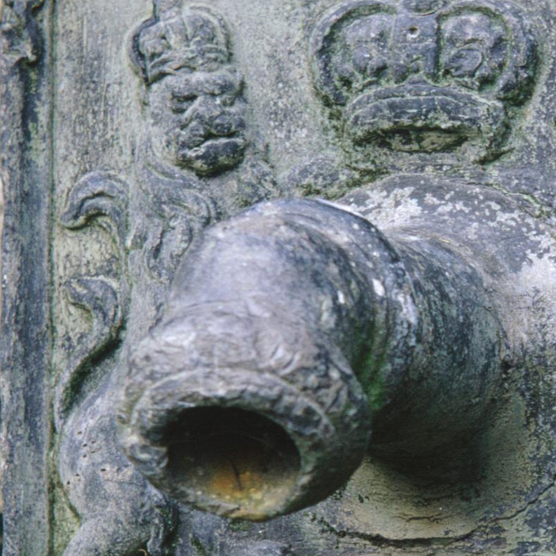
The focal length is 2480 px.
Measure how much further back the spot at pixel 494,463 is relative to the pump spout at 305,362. 5.8 in
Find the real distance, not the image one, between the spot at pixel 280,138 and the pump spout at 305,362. 8.2 in
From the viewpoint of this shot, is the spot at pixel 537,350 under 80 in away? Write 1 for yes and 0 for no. 1
